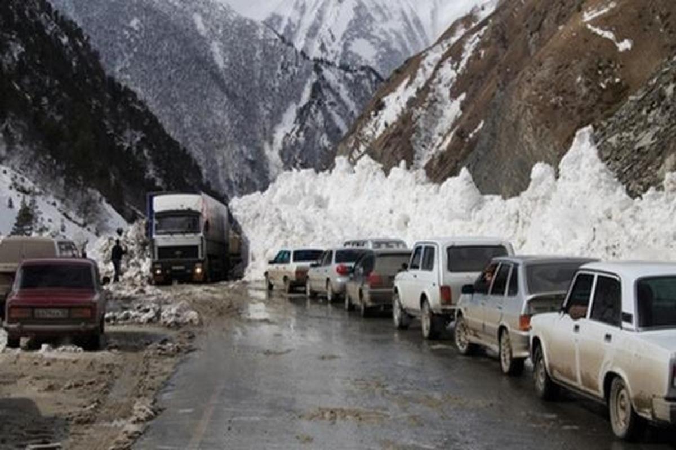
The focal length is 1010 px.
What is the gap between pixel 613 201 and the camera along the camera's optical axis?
85.0 feet

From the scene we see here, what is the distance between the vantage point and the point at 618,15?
39812 mm

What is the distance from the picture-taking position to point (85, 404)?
36.4 ft

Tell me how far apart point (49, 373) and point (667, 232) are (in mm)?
13388

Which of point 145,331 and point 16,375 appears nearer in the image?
point 16,375

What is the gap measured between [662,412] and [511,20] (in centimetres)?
6040

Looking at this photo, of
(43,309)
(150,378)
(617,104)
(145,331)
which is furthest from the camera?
(617,104)

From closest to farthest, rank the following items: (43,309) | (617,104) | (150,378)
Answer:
1. (150,378)
2. (43,309)
3. (617,104)

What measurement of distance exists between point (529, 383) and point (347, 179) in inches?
1901

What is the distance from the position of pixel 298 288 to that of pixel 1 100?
48.8 meters

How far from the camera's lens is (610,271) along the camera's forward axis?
31.4 feet

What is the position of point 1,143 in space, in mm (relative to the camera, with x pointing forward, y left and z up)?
(74250, 24677, 5978)

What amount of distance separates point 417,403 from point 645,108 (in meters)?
22.4

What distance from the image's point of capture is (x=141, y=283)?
40.9m

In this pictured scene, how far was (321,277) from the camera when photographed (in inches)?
1168

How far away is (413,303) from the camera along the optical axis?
61.4ft

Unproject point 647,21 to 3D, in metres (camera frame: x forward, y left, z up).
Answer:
(38.59, -11.82, 7.77)

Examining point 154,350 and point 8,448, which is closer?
point 8,448

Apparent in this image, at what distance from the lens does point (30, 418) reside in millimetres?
10281

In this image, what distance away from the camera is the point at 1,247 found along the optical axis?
23.4m

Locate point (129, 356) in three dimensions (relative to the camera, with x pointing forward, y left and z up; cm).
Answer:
(1557, 321, -203)

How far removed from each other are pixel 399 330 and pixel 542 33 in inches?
1460

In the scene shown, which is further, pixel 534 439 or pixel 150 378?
pixel 150 378
